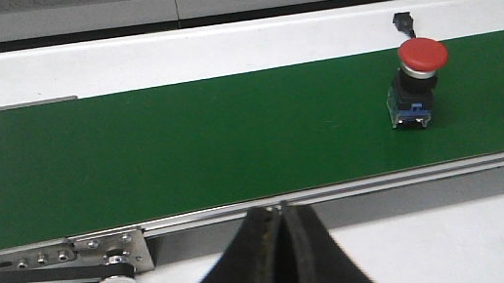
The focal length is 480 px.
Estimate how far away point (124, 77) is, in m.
0.573
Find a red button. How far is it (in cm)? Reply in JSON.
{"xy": [423, 54], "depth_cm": 37.3}
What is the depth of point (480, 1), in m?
0.666
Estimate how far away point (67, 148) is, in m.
0.413
